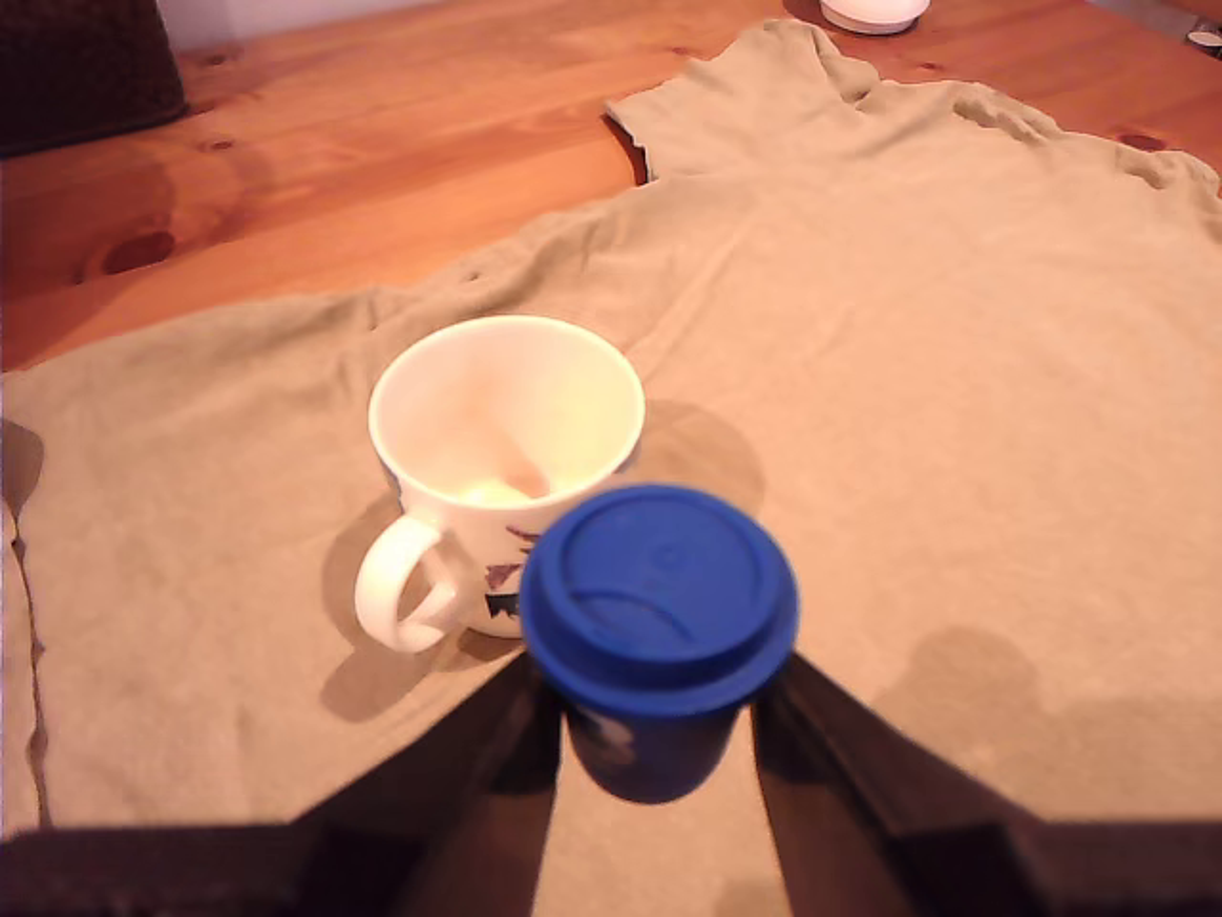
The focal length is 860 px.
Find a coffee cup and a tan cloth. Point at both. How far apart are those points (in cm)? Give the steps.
Coffee cup: at (506, 419), depth ≈ 30.4 cm
Tan cloth: at (913, 316), depth ≈ 41.1 cm
Offset in the image plane ≈ 18.8 cm
Depth offset = 41.1 - 30.4 = 10.7 cm
Total distance = √(offset in the image plane² + depth offset²) = √(18.8² + 10.7²) = 21.6 cm
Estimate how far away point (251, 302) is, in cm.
38.1
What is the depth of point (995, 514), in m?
0.336
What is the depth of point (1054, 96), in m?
0.570
